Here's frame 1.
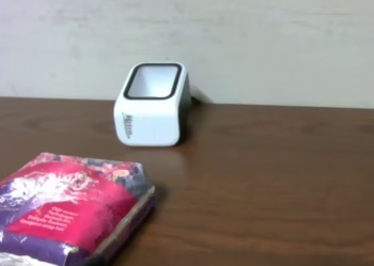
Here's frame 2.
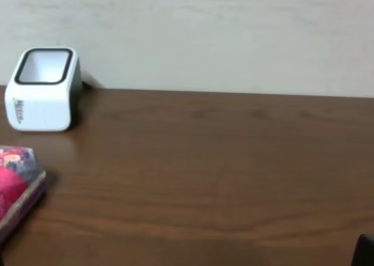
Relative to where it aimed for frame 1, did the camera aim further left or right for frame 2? right
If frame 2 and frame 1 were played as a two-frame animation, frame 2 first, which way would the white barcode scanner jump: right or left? right
